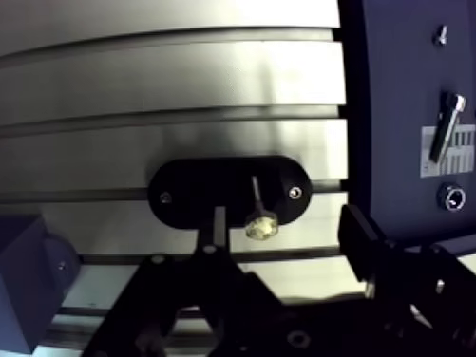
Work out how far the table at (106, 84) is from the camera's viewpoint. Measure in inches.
8.5 inches

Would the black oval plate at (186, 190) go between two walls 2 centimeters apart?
no

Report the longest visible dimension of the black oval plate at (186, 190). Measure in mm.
104 millimeters

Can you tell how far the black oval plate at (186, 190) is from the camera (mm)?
225 millimeters

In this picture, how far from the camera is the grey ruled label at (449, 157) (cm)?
22.4 centimeters

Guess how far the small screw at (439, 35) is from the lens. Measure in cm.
19.6 centimeters

